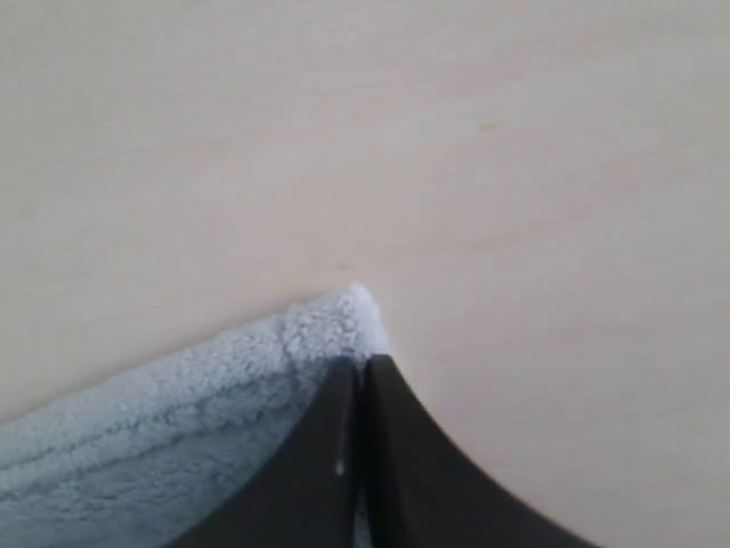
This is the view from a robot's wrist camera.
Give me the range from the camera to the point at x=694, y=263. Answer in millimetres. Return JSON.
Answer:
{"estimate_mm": 104}
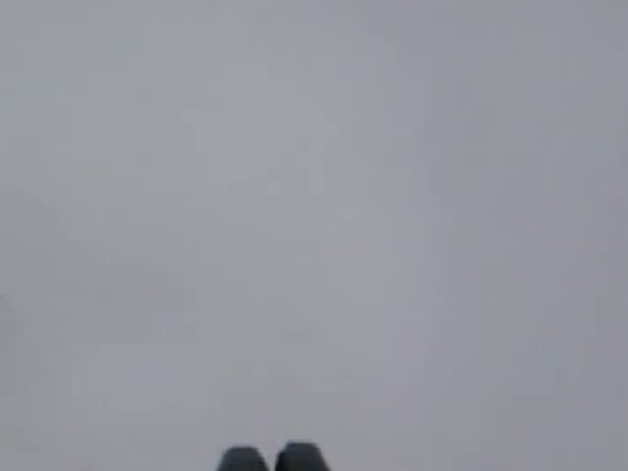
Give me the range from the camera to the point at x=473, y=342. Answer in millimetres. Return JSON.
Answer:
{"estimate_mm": 609}
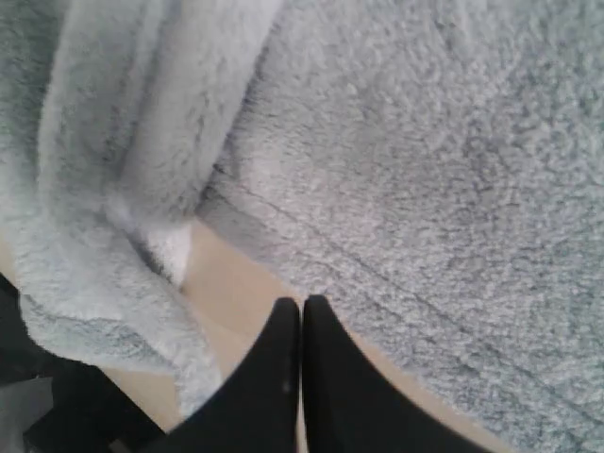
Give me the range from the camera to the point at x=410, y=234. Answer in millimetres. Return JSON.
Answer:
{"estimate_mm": 115}
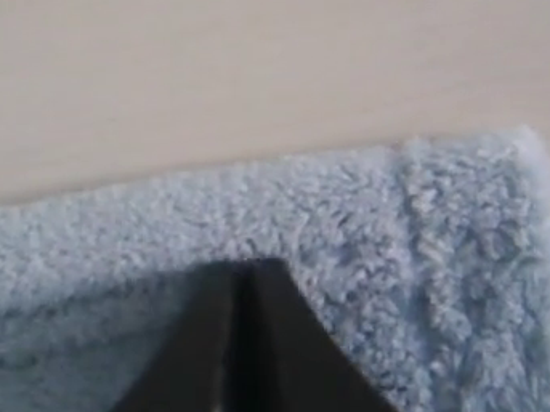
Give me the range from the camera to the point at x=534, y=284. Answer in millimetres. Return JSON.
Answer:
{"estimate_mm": 121}
